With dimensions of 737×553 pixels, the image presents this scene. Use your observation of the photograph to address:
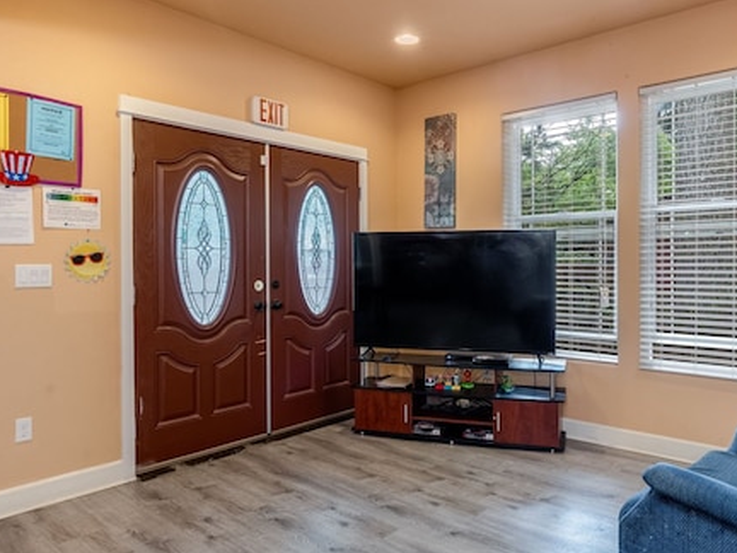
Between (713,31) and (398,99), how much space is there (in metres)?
2.54

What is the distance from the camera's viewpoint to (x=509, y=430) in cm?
372

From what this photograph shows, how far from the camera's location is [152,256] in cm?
349

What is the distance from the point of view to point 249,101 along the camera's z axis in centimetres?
393

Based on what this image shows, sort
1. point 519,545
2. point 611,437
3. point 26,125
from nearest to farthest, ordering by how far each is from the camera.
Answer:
point 519,545, point 26,125, point 611,437

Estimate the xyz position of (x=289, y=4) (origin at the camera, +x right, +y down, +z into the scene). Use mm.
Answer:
(-468, -1643, 3427)

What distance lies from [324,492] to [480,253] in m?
1.82

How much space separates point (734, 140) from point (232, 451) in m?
3.74

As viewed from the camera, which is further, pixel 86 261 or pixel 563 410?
pixel 563 410

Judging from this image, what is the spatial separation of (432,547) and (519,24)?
10.3 feet

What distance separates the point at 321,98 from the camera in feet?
14.5

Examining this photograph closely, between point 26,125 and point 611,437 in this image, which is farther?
point 611,437

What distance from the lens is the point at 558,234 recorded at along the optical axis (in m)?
4.05

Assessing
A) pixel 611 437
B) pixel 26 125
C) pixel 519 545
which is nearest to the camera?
pixel 519 545

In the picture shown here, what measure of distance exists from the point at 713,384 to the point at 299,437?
2.79 metres

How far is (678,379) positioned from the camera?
11.2 ft

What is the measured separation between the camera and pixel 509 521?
2.69m

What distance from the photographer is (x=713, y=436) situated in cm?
327

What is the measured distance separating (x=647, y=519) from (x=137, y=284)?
114 inches

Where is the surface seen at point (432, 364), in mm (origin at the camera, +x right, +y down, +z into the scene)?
(468, 628, 4010)

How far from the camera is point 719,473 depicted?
6.46 feet

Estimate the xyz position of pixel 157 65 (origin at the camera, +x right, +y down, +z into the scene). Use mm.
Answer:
(-1260, -1276, 3511)
